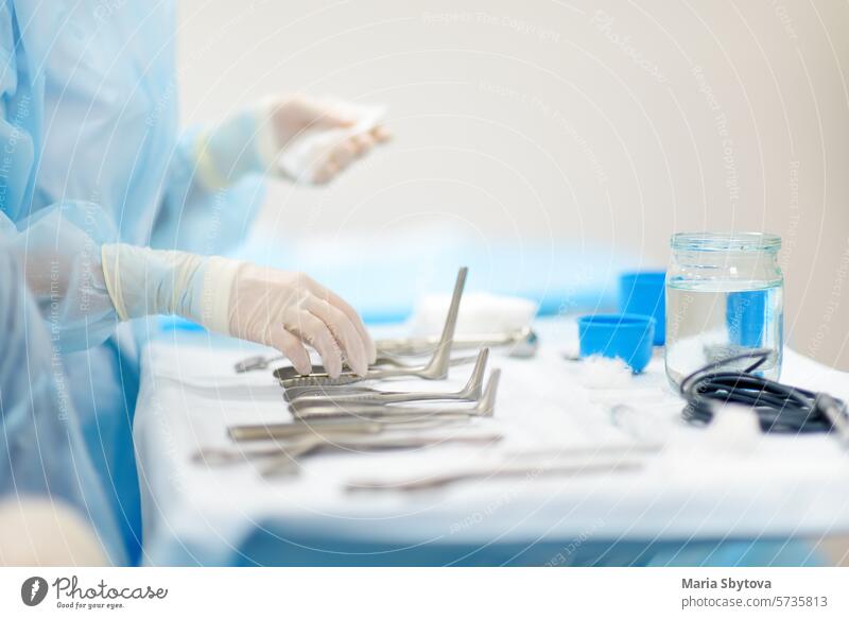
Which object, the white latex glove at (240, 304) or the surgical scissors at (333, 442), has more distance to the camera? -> The white latex glove
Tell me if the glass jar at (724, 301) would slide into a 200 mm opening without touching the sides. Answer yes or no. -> Yes
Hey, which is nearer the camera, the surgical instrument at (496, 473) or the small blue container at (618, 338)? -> The surgical instrument
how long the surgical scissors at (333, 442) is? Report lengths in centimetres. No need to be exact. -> 22 cm
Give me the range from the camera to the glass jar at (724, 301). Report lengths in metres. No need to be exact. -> 1.06 m
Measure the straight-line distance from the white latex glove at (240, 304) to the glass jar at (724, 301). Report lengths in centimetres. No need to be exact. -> 39 cm
